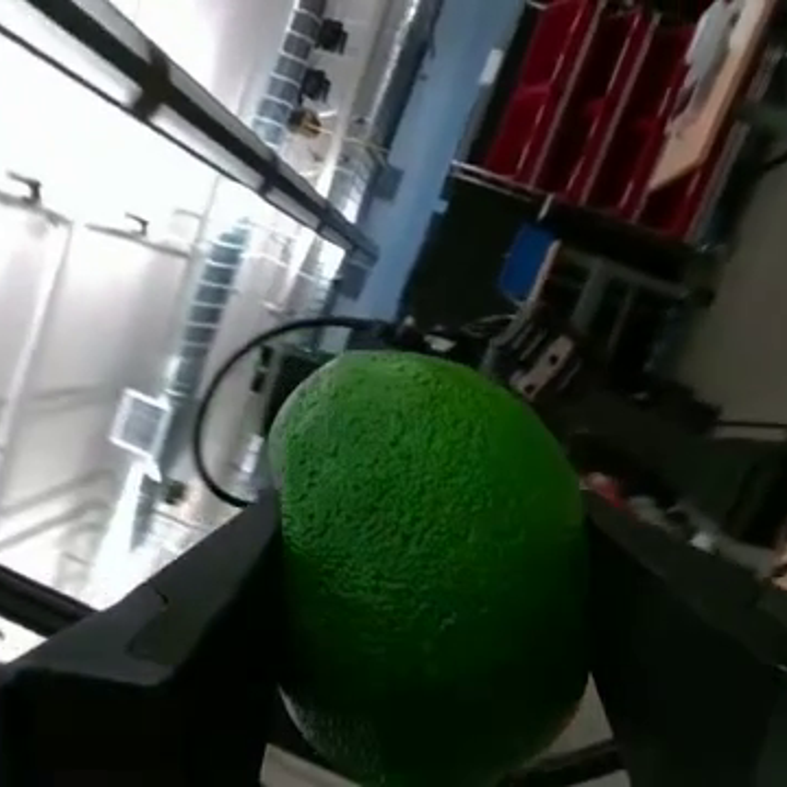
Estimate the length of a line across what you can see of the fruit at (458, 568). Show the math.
Real size ≈ 3.9 cm
Opposite edges: (283, 568), (586, 568)
Size in the image = 586 - 283 = 303 px
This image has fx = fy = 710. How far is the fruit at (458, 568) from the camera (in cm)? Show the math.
Depth = focal length · real size / size in the image = 710 · 3.9 / 303 = 9.1 cm
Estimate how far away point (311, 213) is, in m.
3.831
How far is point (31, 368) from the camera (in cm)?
323.6
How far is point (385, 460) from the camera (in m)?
0.089
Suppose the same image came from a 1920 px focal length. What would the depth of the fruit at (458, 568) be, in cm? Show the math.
Depth = focal length · real size / size in the image = 1920 · 3.9 / 303 = 24.7 cm
